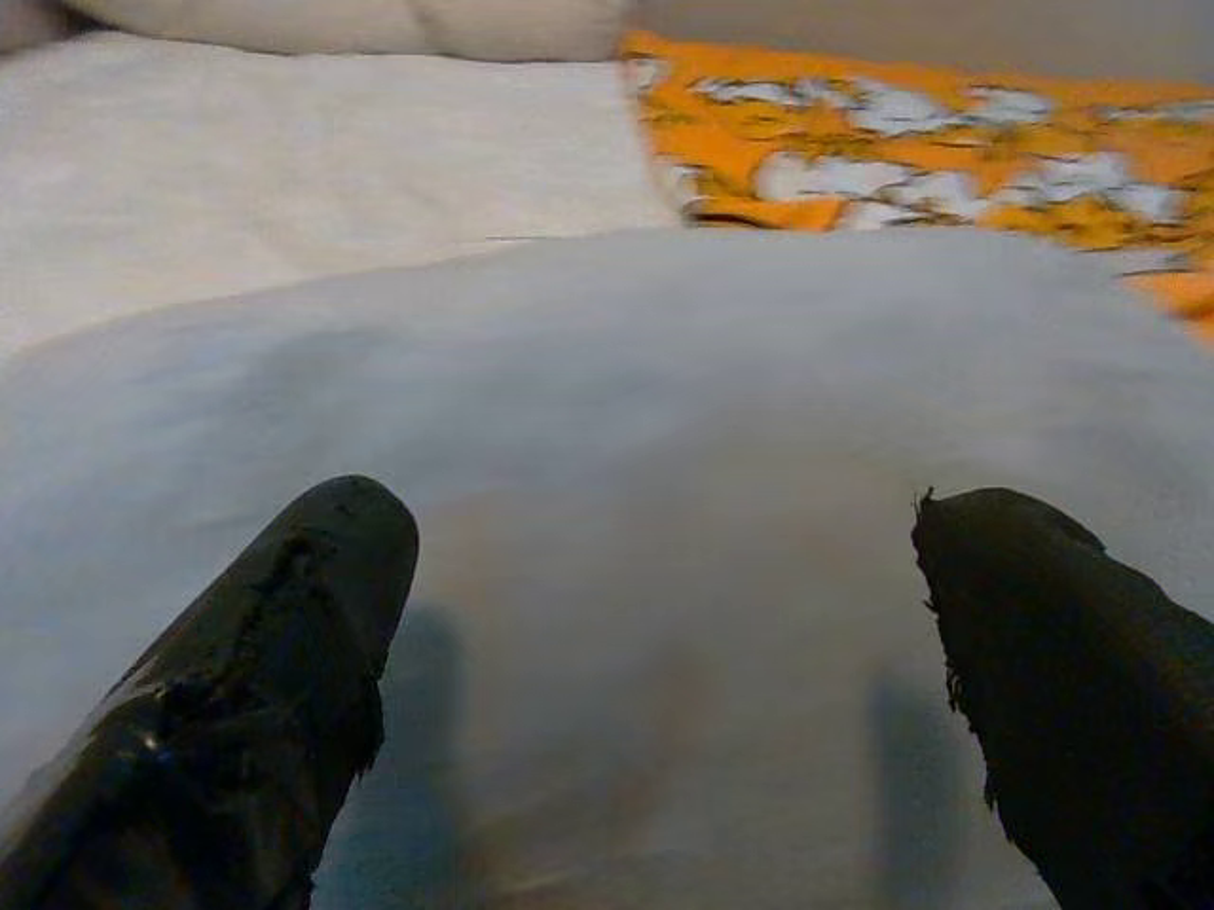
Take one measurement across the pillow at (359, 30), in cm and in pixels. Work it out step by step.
True size ≈ 57.9 cm
Endpoints: (133, 30), (619, 30)
Apparent size = 619 - 133 = 486 px
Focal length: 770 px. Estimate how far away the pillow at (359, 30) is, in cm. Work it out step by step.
Depth = focal length × true size / apparent size = 770 × 57.9 / 486 = 91.7 cm
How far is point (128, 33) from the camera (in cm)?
91.2
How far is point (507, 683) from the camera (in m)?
0.12
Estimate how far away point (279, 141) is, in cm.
67.6
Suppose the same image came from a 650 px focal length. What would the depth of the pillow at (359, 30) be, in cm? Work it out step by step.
Depth = focal length × true size / apparent size = 650 × 57.9 / 486 = 77.4 cm
